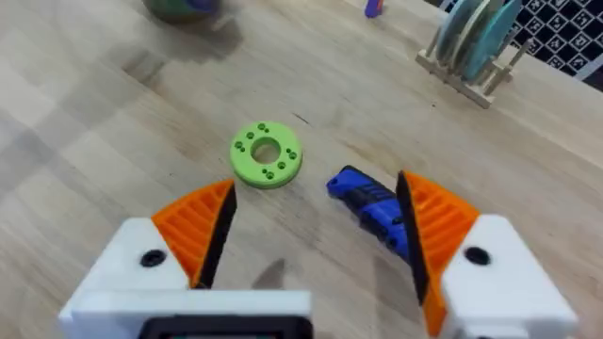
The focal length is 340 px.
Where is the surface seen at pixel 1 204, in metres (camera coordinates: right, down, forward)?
(-0.359, 0.047, 0.406)

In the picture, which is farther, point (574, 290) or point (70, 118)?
point (70, 118)

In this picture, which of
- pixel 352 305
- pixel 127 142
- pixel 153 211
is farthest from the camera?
pixel 127 142

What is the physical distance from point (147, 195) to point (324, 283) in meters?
0.24

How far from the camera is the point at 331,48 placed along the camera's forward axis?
0.53m

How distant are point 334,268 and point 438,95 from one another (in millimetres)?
296

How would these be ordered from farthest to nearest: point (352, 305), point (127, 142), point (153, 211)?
point (127, 142) > point (153, 211) > point (352, 305)

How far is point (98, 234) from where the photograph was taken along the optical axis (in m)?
0.40

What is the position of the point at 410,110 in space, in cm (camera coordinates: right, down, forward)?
(14.9, -7.8, 49.3)

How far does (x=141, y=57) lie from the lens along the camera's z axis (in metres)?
0.51

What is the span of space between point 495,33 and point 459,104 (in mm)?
105

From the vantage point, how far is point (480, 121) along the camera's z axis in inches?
19.39

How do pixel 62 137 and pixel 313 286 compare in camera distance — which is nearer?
pixel 313 286

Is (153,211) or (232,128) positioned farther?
(232,128)

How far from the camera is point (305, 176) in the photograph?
44.2cm

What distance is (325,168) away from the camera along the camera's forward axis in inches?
17.62

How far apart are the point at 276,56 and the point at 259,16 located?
0.283 ft

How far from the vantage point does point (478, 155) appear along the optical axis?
18.48 inches

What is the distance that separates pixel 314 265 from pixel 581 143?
0.42 meters

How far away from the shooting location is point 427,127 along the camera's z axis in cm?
48.3

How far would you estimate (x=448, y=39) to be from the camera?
456 mm

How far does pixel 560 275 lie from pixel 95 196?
564 mm

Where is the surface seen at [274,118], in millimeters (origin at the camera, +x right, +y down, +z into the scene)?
(-43, -64, 475)
